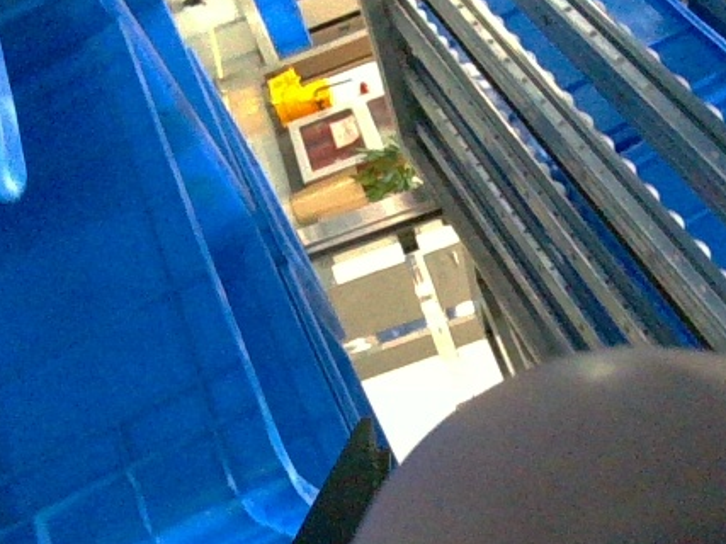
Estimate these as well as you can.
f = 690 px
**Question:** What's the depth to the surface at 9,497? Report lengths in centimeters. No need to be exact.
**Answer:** 35 cm

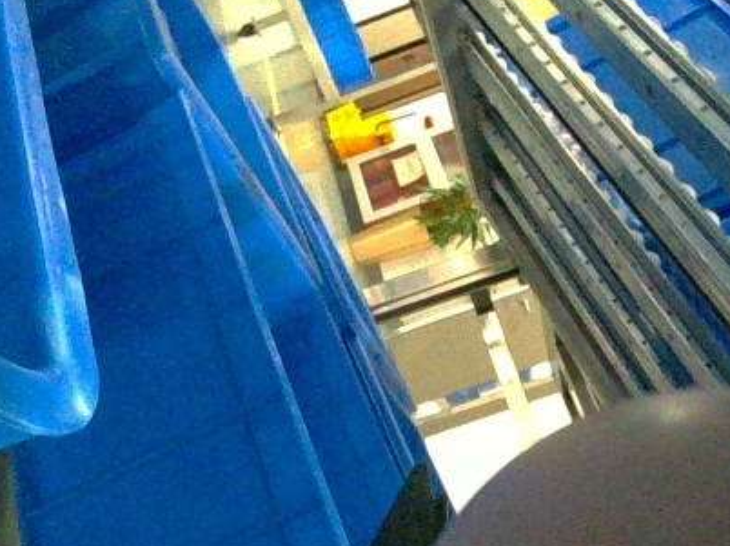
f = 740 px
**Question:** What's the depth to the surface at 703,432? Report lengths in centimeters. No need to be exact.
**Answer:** 7 cm

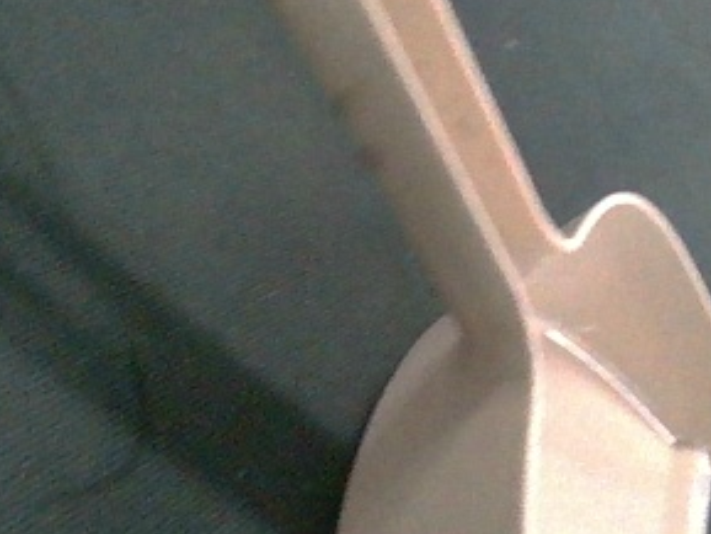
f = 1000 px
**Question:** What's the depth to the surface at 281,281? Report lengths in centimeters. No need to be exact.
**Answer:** 26 cm

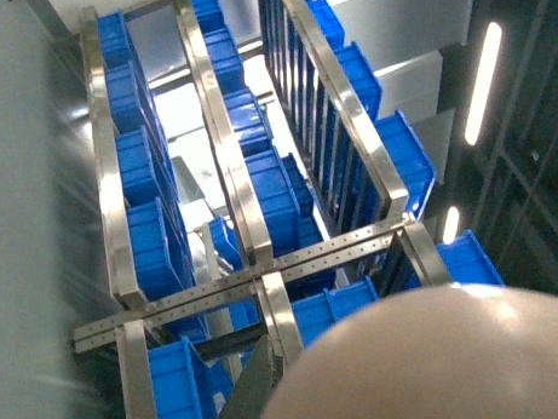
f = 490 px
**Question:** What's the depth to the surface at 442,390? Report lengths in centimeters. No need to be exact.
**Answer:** 7 cm

